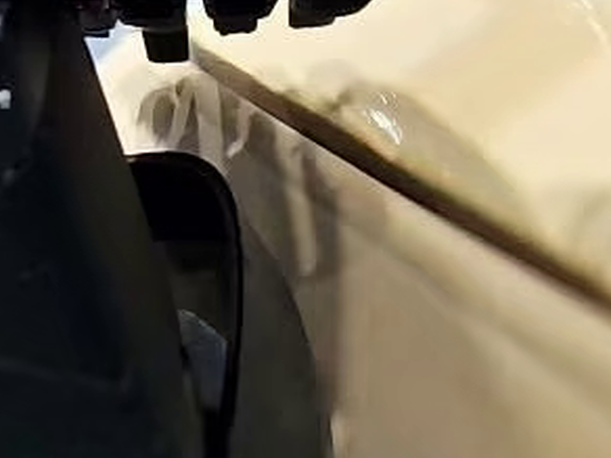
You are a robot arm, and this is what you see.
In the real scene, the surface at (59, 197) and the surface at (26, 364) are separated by two centimetres, point to point.
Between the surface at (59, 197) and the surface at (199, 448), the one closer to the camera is the surface at (59, 197).
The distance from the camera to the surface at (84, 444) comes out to seven centimetres.
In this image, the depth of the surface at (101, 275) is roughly six centimetres.
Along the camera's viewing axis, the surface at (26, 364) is six centimetres out.
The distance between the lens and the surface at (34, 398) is seven centimetres.
